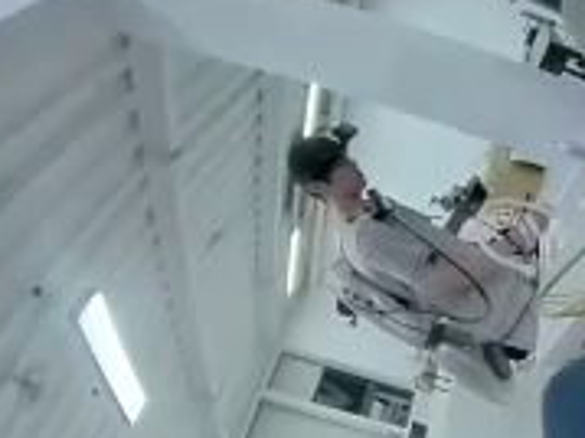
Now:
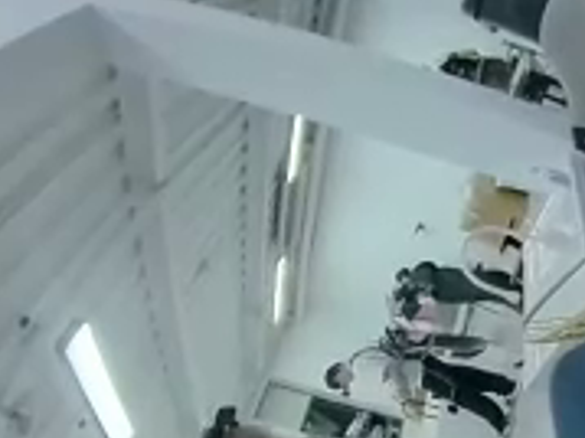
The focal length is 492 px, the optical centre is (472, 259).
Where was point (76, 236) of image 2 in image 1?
[90, 206]
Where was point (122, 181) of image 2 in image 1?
[135, 150]
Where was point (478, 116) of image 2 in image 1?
[497, 86]
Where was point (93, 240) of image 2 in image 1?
[106, 209]
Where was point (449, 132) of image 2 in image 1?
[466, 102]
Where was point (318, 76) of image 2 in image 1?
[334, 45]
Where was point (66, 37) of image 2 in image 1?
[77, 5]
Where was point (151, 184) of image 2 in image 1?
[165, 154]
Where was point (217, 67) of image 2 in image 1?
[230, 34]
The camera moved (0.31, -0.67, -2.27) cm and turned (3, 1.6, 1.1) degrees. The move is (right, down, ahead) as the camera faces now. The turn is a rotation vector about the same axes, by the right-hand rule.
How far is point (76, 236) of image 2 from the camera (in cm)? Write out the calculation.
Same point in image 1: (90, 206)
Lens distortion: too large to triangulate
Estimated depth ≈ 206.1 cm
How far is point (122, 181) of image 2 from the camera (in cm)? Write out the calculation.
Same point in image 1: (135, 150)
Lens distortion: too large to triangulate
Estimated depth ≈ 234.1 cm
